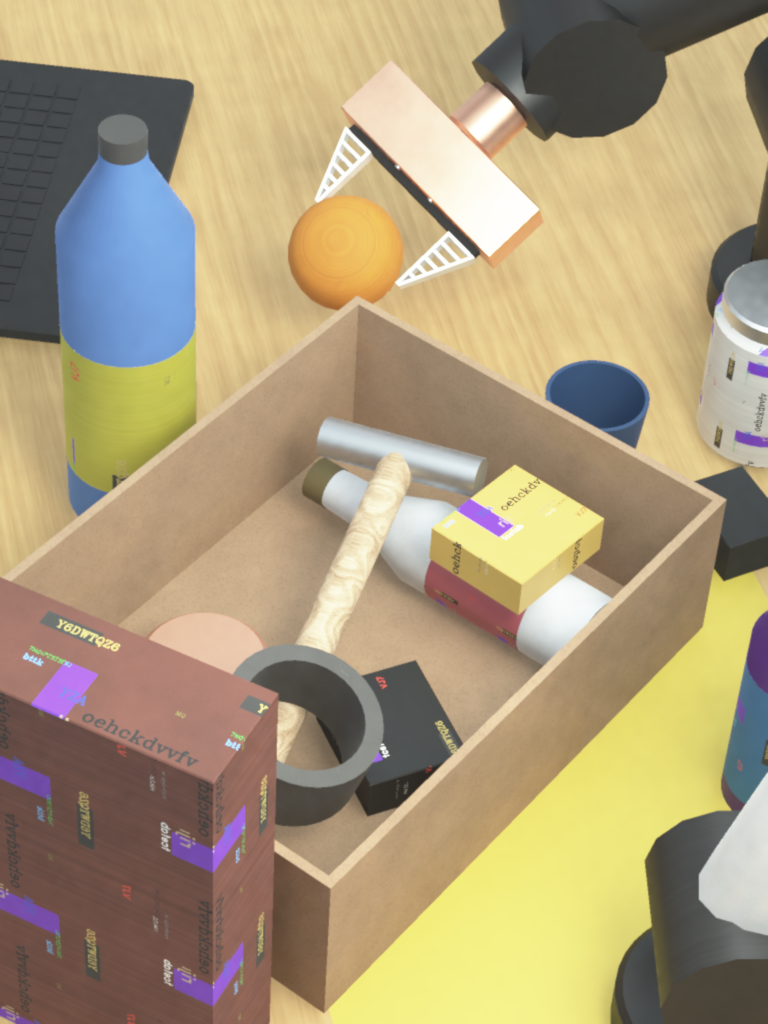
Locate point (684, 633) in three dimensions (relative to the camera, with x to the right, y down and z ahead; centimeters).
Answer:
(19.7, 8.0, 181.5)

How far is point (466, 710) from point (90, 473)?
30.0cm

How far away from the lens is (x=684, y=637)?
1819 millimetres

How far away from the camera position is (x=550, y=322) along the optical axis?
205.0cm

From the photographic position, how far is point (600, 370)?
73.70 inches

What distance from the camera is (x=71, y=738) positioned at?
138.0cm

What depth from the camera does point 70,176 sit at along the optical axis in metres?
2.13

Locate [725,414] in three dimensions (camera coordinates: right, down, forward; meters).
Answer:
(0.237, -0.068, 1.923)

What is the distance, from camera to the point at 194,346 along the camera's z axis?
1.80 m

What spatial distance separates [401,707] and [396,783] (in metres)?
0.06

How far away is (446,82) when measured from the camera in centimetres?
225.3

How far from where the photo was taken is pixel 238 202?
6.996 feet

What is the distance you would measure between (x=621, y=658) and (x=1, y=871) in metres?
0.44

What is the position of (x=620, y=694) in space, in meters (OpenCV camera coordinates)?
(0.151, 0.117, 1.768)

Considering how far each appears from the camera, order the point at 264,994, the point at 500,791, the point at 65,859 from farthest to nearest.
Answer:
1. the point at 500,791
2. the point at 264,994
3. the point at 65,859

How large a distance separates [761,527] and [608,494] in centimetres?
11.8

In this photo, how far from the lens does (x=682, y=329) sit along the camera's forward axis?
2051mm

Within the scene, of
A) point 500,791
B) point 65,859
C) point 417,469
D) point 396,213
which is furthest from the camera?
point 396,213

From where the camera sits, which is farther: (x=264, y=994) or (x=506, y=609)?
(x=506, y=609)

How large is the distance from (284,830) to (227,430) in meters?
0.27

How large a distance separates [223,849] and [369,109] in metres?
0.73

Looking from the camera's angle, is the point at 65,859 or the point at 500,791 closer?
the point at 65,859
